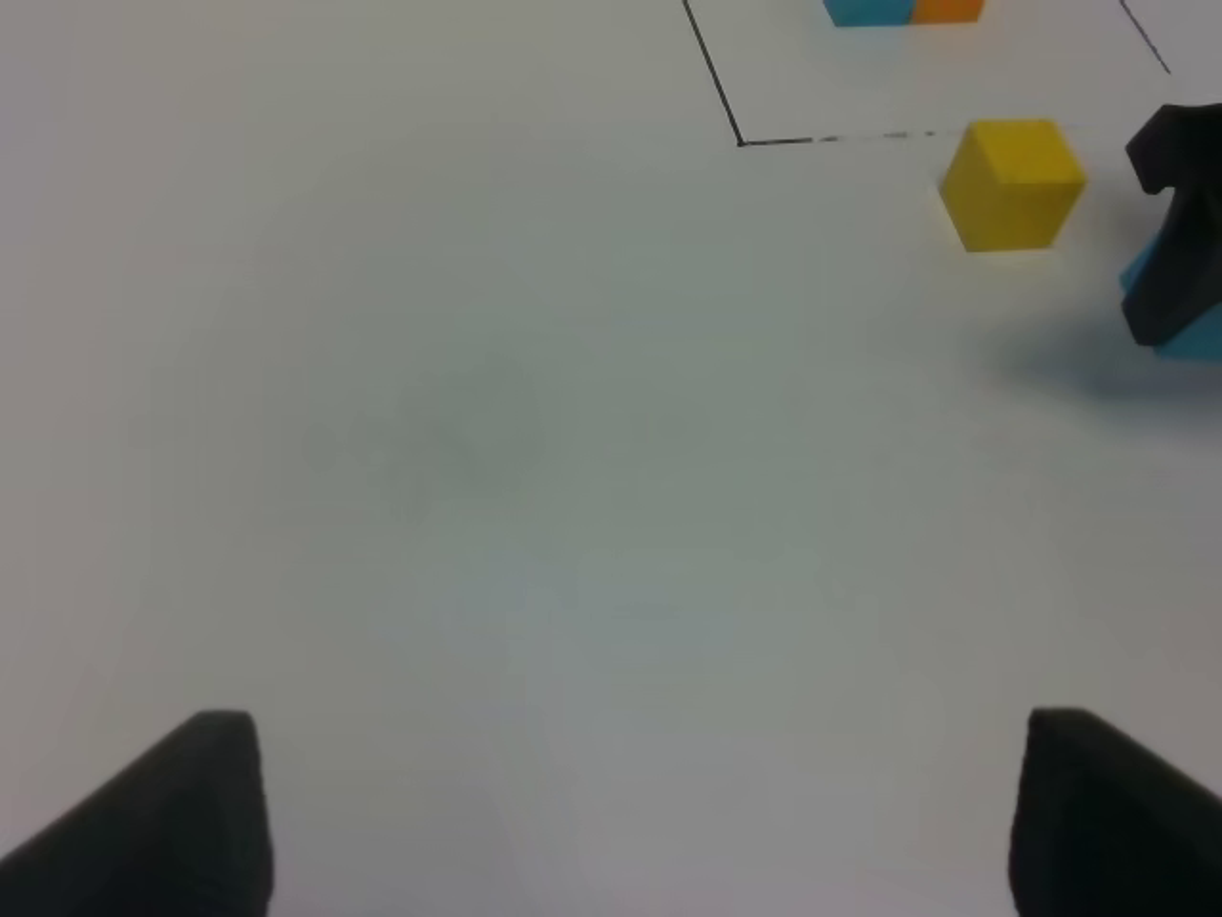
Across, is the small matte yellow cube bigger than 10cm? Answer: No
